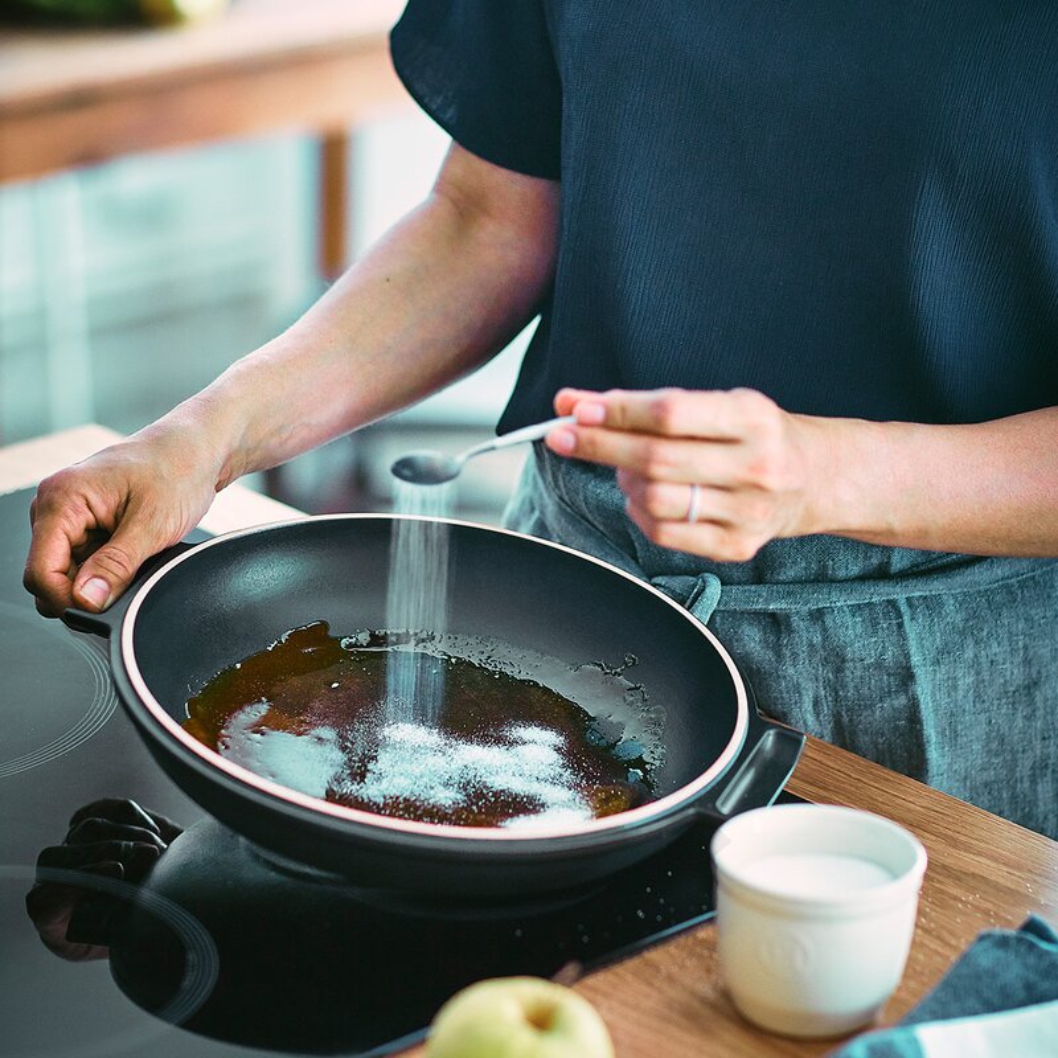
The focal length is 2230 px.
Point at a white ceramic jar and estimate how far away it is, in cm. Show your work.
Pixel: (815, 915)
Edge pixels: (804, 1034), (823, 807)
Size in the image = sqrt((823 - 804)^2 + (1034 - 807)^2) = 228 px
Actual size ≈ 8.8 cm
Depth = focal length * actual size / size in the image = 2230 * 8.8 / 228 = 86.1 cm
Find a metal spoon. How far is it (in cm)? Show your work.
Pixel: (454, 463)
Edge pixels: (396, 476), (575, 418)
Size in the image = sqrt((575 - 396)^2 + (476 - 418)^2) = 188 px
Actual size ≈ 9.6 cm
Depth = focal length * actual size / size in the image = 2230 * 9.6 / 188 = 113.9 cm
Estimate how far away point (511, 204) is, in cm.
129.0
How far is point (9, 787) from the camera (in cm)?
102.4
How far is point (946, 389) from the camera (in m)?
1.146
